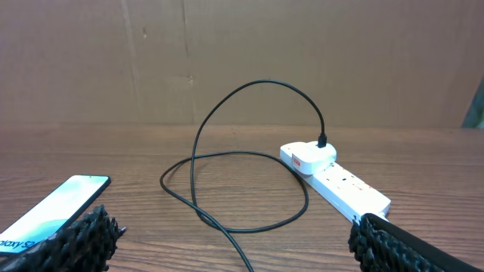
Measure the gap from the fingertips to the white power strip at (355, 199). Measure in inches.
11.5 inches.
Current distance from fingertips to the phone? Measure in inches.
14.8 inches.
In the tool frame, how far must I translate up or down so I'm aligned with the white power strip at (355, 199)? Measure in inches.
Down: 5.8 inches.
